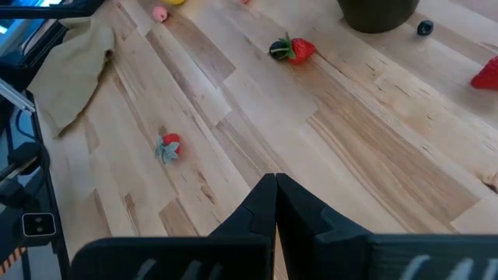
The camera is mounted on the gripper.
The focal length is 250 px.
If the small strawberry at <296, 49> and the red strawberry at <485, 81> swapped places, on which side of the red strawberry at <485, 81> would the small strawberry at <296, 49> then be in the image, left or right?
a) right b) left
a
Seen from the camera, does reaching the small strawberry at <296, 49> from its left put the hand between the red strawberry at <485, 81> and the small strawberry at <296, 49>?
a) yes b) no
b
